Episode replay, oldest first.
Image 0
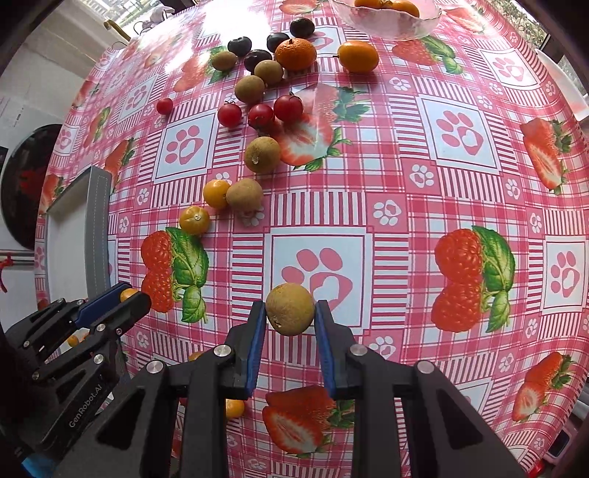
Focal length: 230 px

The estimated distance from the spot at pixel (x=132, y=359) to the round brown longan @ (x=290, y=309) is 22.2 centimeters.
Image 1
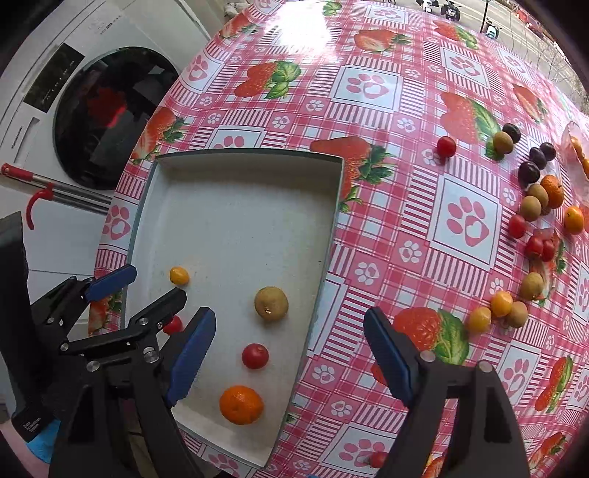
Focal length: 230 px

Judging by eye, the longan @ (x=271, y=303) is 16.5 centimeters from the camera.
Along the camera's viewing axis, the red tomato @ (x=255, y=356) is 17.0 centimeters out.
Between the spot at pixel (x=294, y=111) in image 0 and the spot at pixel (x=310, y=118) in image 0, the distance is 1.7 centimeters.
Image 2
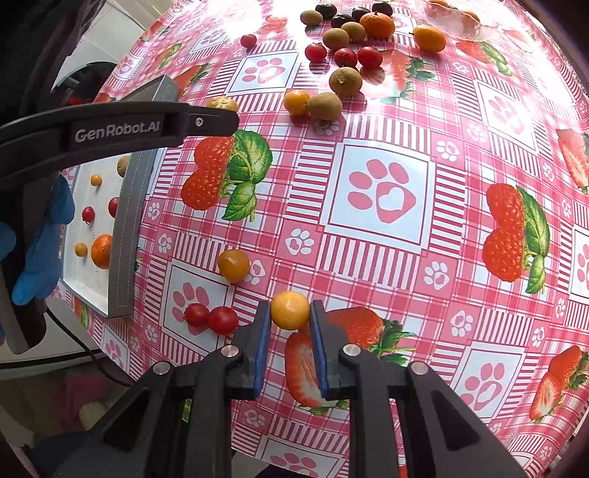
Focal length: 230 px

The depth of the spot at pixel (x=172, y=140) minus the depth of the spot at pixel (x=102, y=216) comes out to -15.9 centimeters.
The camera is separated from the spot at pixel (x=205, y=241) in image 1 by 21.6 centimeters.
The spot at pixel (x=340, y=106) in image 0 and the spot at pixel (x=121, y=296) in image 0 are 23.5 centimeters apart.
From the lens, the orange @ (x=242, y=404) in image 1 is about 15.6 centimeters away.
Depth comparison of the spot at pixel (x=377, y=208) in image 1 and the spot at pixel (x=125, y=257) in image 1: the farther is the spot at pixel (x=125, y=257) in image 1.
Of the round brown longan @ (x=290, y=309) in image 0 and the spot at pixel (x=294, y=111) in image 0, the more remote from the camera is the spot at pixel (x=294, y=111) in image 0.
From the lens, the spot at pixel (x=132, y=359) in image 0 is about 19.3 centimeters away.
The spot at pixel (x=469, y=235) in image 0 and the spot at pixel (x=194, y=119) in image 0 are 26.6 centimeters apart.
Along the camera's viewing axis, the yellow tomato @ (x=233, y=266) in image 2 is 14.9 centimeters out.
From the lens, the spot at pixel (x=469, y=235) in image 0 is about 12.8 centimeters away.
